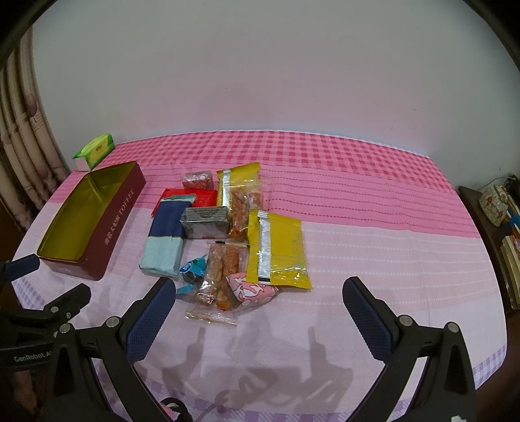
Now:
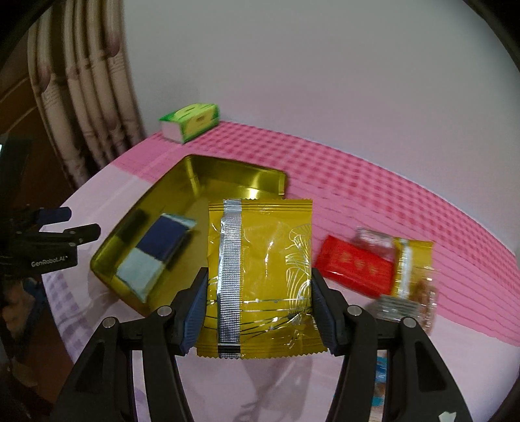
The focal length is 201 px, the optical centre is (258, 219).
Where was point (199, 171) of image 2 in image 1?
[97, 183]
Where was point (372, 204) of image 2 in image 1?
[213, 158]
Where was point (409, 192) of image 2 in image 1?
[258, 139]
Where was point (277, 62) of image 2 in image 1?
[138, 86]
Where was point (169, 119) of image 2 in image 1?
[78, 155]
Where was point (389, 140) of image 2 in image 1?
[231, 107]
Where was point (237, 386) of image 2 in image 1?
[109, 298]
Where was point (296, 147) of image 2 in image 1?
[164, 143]
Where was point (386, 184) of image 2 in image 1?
[234, 141]
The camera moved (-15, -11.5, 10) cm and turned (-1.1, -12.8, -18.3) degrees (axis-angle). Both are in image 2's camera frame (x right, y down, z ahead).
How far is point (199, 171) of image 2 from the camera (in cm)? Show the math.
In image 1: (97, 183)
Lens distortion: too large to triangulate
Estimated depth: about 31.9 cm
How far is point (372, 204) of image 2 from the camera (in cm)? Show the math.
In image 1: (213, 158)
Lens distortion: too large to triangulate
Estimated depth: about 29.4 cm
